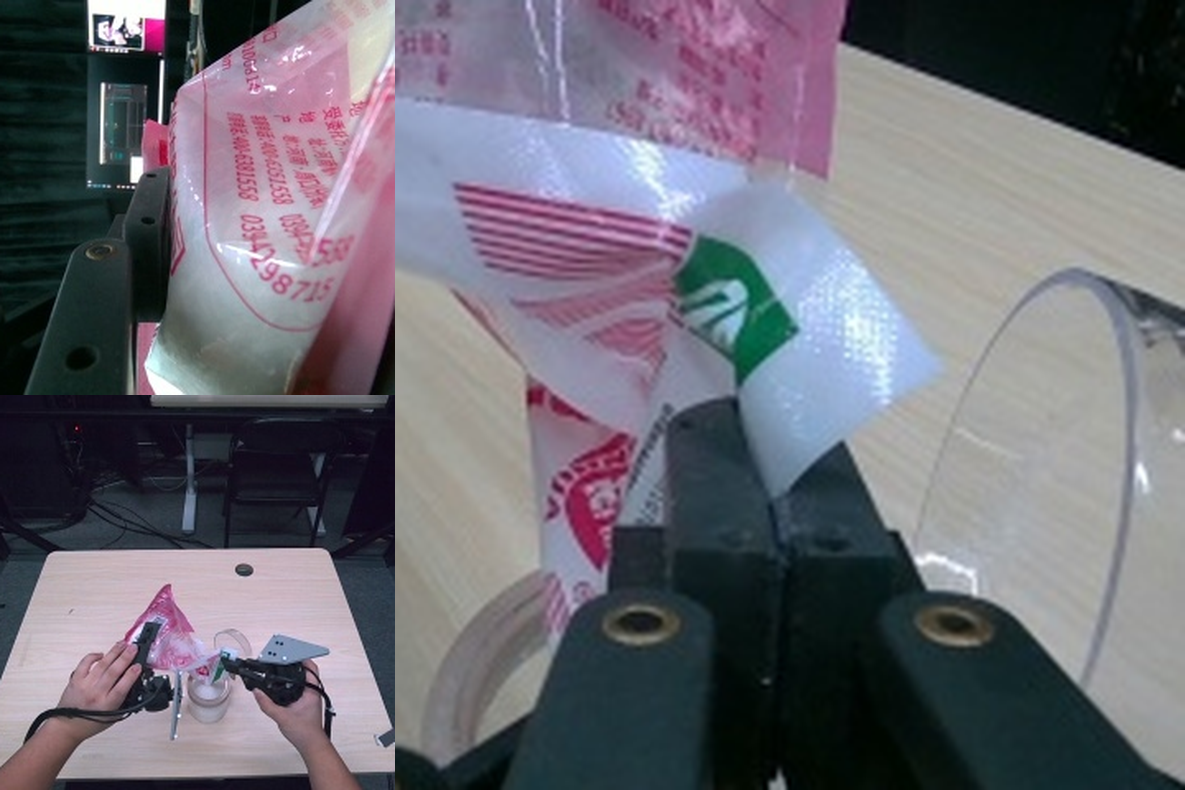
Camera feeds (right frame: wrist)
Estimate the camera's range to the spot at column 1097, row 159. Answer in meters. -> Maybe 0.555 meters.
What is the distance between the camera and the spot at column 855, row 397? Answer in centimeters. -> About 10.2 centimeters from the camera.
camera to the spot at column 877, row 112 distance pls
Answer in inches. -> 23.5 inches, roughly.
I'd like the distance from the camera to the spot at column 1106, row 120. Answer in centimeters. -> Estimated at 170.1 centimeters.
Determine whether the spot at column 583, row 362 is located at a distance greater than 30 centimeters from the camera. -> no
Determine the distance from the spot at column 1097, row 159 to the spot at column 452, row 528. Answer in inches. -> I'd say 16.5 inches.
